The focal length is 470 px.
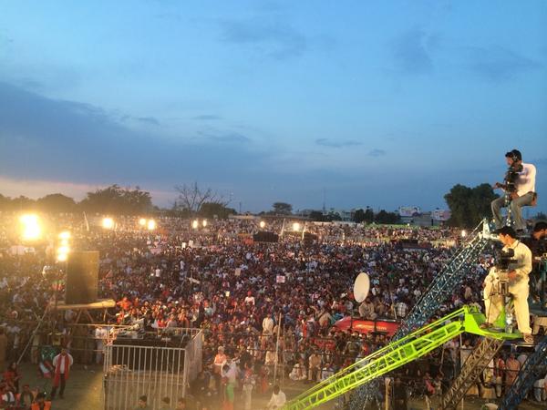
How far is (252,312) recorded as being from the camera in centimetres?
1656

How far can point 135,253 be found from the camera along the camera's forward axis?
3005 cm

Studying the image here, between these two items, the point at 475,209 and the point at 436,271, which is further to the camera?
the point at 475,209

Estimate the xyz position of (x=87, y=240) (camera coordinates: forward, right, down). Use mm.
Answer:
(34188, -13419, 2605)

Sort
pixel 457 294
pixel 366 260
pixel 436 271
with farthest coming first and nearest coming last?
pixel 366 260 → pixel 436 271 → pixel 457 294

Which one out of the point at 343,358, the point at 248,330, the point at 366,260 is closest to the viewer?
the point at 343,358

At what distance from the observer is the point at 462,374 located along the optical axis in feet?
25.9

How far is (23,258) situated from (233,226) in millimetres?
32276

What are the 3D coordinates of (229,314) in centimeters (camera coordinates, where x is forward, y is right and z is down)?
(1678, -157, 390)

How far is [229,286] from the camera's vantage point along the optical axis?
21.5 meters

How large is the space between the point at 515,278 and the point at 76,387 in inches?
403

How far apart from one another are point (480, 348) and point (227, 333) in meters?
6.38

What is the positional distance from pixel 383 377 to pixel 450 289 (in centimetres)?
268

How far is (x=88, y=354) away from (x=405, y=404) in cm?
858

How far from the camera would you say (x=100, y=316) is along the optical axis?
15625 mm

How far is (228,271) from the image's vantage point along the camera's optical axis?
24375mm

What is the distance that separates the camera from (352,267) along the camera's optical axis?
25.7 meters

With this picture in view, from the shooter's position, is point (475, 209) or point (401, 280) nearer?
point (401, 280)

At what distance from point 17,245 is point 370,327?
25.2m

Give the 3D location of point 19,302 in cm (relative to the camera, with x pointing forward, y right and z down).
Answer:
(1717, -922, 353)

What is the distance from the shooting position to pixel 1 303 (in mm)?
17297

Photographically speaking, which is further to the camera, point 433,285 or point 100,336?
point 100,336

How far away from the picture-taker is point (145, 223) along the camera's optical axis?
40.9 meters
